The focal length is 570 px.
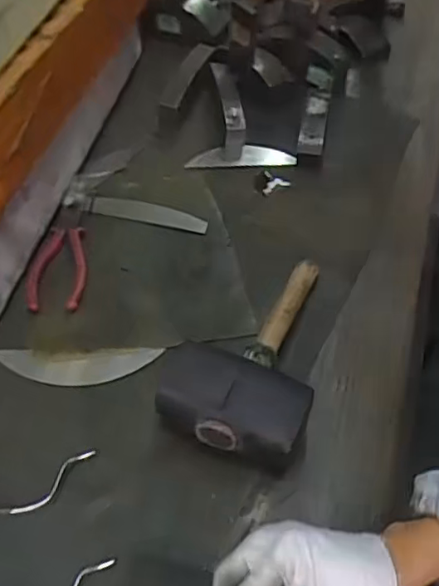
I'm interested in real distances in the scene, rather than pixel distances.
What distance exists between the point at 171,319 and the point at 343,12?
1.970ft

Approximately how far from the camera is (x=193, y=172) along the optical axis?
0.699m

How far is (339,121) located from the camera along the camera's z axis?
72.1cm

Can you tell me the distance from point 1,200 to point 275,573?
0.370 m

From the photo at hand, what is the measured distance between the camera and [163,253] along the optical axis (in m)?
0.611

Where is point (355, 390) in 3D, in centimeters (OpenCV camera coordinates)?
(12.5, 8.9, 51.3)

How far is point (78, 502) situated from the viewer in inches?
17.03

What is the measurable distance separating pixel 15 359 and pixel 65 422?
8.4cm

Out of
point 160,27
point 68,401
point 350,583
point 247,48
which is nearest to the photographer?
point 350,583

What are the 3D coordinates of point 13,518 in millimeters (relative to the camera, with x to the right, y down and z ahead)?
(-153, 168, 425)

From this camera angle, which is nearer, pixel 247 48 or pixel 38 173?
pixel 38 173

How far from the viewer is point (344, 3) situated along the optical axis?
89.3 cm

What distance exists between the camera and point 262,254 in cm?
60.8

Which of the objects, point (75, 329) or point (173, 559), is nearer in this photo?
point (173, 559)

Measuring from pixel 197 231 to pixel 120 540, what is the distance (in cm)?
33.7

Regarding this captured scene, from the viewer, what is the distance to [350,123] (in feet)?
2.391

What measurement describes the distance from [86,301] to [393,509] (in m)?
0.337

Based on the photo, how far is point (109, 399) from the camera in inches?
19.26

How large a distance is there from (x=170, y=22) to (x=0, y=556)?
744 mm

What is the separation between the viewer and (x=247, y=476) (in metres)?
0.453

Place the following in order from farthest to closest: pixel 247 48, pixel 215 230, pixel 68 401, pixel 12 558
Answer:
pixel 247 48 > pixel 215 230 > pixel 68 401 > pixel 12 558

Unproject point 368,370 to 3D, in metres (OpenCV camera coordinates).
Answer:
(0.139, 0.072, 0.522)

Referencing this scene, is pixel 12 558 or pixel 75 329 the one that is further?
pixel 75 329
